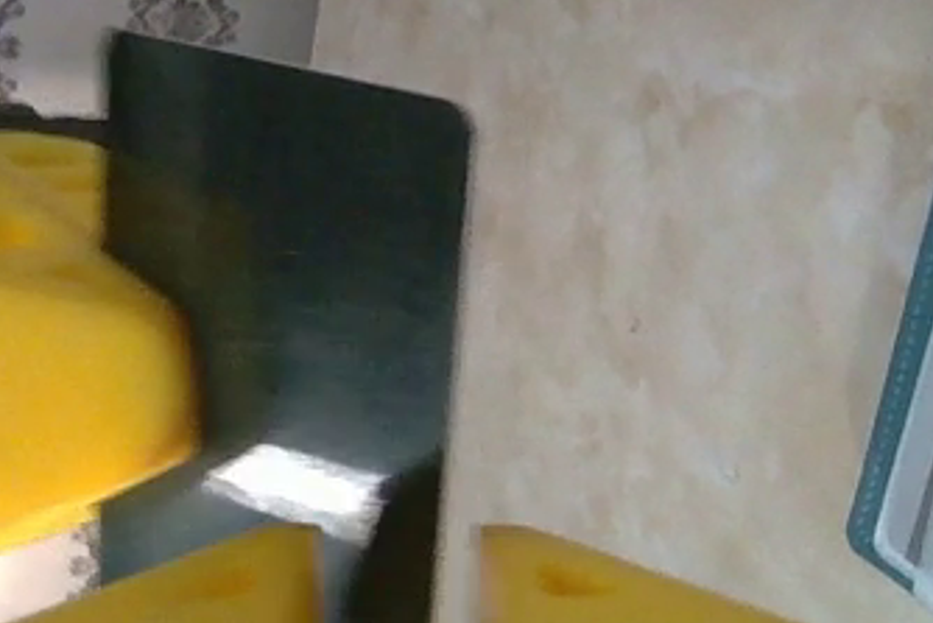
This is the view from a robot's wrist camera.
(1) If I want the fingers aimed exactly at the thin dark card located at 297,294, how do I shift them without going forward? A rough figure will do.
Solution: left 9 millimetres, up 21 millimetres
